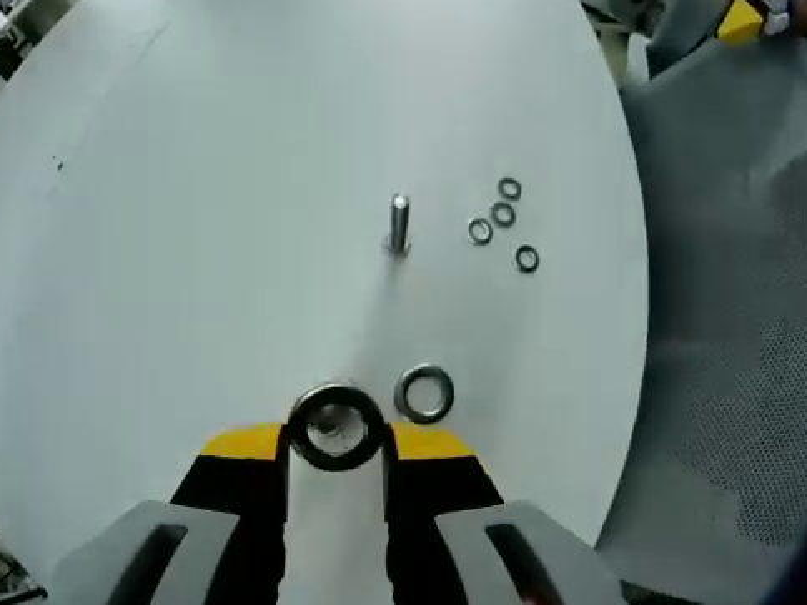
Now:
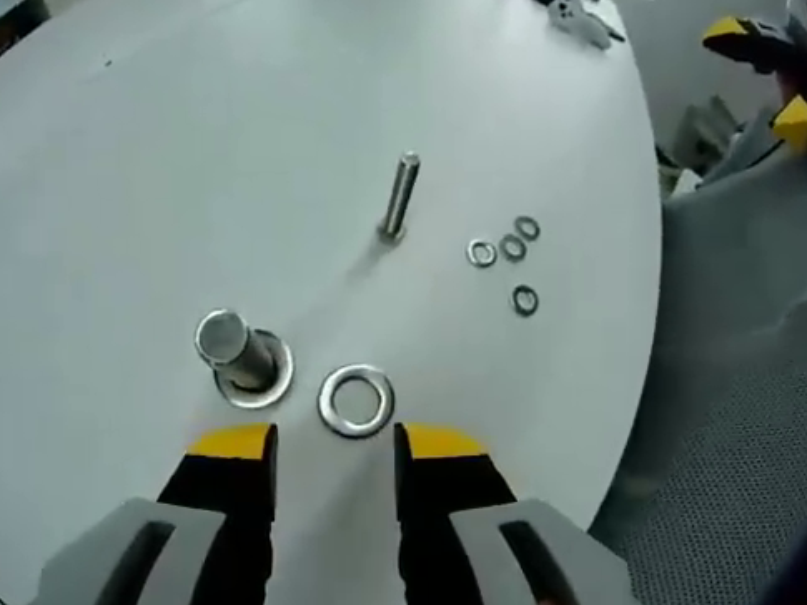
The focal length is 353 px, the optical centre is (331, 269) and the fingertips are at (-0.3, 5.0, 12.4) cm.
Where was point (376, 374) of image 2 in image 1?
[434, 369]
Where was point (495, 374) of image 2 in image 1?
[522, 333]
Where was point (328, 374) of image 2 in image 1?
[396, 381]
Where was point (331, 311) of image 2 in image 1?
[380, 333]
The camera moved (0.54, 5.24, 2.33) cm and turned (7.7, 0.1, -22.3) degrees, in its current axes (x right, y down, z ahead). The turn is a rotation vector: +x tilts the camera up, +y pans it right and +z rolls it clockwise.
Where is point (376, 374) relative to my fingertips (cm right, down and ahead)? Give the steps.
Match in image 1: (434, 369)
Lens distortion: too large to triangulate
Estimated depth ≈ 16.7 cm
Right of the camera ≈ 2.2 cm
Down from the camera ≈ 5.2 cm
From the fingertips = (right, down, depth) - fingertips = (2.2, 5.2, 16.7) - (-0.3, 5.0, 12.4) = (2.5, 0.2, 4.3) cm
Between the fingers? no
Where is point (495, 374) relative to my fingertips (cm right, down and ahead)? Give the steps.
Match in image 1: (522, 333)
Lens distortion: too large to triangulate
Estimated depth ≈ 16.7 cm
Right of the camera ≈ 8.7 cm
Down from the camera ≈ 5.6 cm
From the fingertips = (right, down, depth) - fingertips = (8.7, 5.6, 16.7) - (-0.3, 5.0, 12.4) = (9.0, 0.6, 4.3) cm
Between the fingers? no
